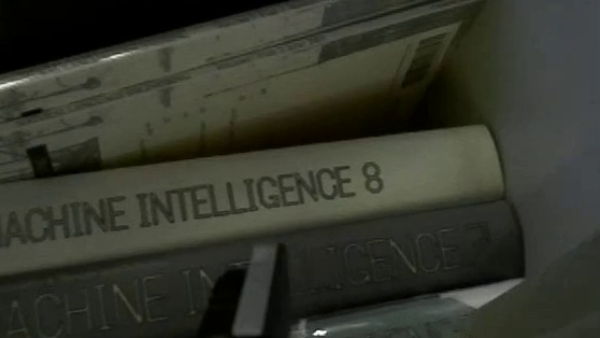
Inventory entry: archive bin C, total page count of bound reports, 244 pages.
**Question:** how far away is pixel (x=168, y=195) from the camera in this shot
In meters, please. Just the number.
**Answer:** 0.328

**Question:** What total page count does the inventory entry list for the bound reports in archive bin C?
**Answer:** The entry lists 244 pages.

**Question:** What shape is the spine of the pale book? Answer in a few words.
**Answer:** A long, slightly rounded strip

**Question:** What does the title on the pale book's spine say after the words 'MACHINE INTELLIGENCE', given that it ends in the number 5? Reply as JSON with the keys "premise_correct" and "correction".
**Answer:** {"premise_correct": false, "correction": "The number at the end of the pale book's title is 8, not 5."}

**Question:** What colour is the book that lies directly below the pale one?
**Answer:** It is dark grey.

